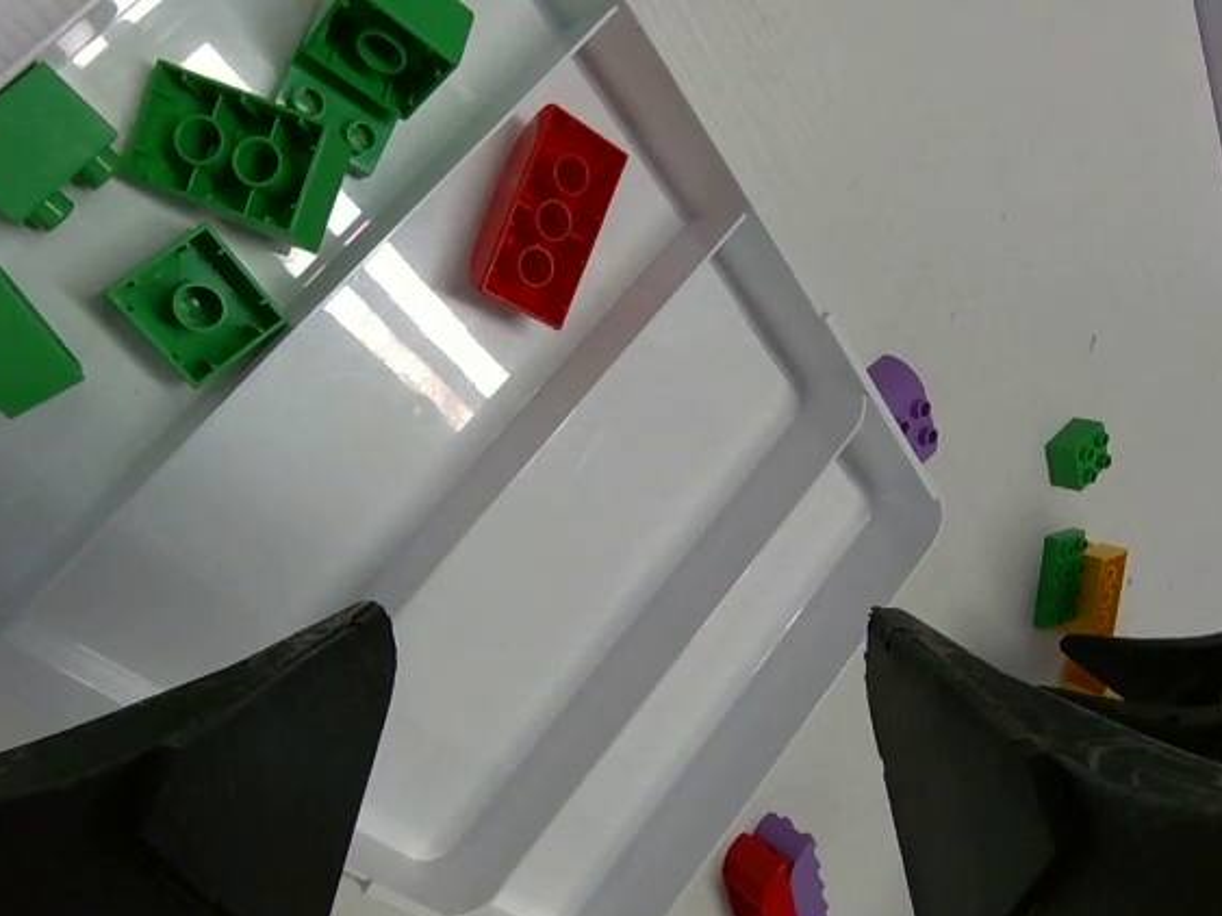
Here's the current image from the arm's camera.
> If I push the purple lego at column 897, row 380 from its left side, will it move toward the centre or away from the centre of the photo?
away from the centre
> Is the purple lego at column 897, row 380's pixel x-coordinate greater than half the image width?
yes
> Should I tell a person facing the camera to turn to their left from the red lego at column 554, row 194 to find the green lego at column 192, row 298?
no
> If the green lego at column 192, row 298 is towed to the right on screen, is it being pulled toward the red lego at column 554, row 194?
yes
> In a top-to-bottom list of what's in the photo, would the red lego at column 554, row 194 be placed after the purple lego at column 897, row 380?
no
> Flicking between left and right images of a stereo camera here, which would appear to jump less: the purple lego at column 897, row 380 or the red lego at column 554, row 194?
the purple lego
